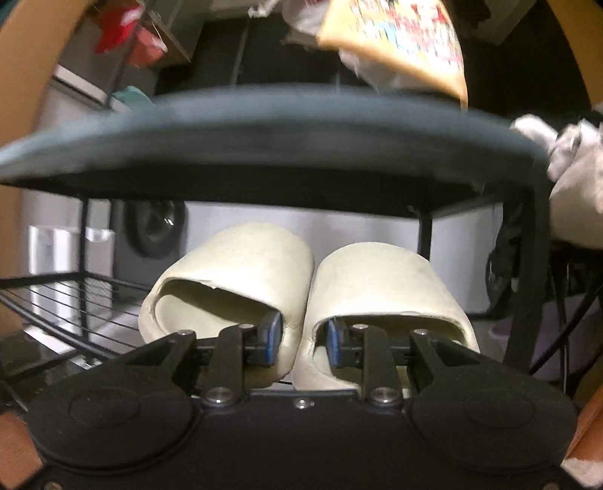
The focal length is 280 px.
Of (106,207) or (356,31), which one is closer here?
(356,31)

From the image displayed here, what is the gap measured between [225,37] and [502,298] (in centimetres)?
253.2

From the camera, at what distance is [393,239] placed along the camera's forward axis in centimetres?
151.5

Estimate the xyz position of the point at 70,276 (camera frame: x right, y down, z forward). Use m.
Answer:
(-0.539, 0.065, 0.486)

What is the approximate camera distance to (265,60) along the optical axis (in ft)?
5.48

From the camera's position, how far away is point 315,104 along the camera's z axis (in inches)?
6.73

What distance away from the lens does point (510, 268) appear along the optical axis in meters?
0.36

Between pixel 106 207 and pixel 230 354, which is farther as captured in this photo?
pixel 106 207

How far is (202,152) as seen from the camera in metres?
0.19

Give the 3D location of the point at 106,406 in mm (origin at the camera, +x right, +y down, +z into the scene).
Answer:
(-42, 34, 42)

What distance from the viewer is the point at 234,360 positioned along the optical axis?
0.239 feet

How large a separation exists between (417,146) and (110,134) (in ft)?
0.80

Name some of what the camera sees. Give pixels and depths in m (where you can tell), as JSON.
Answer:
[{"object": "black shoe rack", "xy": [264, 151], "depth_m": 0.186}, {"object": "wire shelf", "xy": [74, 302]}]

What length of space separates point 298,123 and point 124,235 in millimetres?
1237

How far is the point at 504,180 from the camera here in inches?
6.63

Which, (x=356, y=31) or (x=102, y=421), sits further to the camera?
(x=356, y=31)

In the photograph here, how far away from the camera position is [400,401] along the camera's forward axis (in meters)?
0.05

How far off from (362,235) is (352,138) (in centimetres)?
139.4
